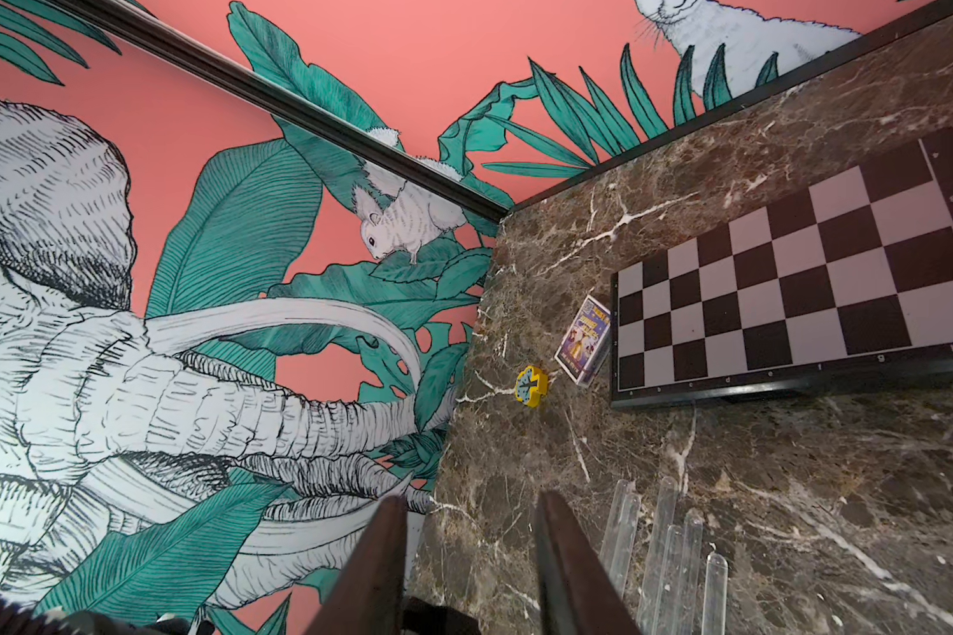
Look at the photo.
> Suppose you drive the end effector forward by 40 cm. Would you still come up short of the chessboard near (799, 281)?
No
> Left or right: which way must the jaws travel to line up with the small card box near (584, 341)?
Should be right.
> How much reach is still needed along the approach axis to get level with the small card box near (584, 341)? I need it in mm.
Still 360 mm.
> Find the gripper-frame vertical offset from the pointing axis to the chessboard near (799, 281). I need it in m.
Move the gripper 0.064 m down.
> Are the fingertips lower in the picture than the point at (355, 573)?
No.
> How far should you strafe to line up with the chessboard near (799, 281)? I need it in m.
Best guess: 0.246 m right.
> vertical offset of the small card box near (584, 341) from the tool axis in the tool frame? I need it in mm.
Move the gripper 220 mm down.
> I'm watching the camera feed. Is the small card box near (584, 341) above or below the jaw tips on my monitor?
The small card box near (584, 341) appears above the jaw tips in the picture.
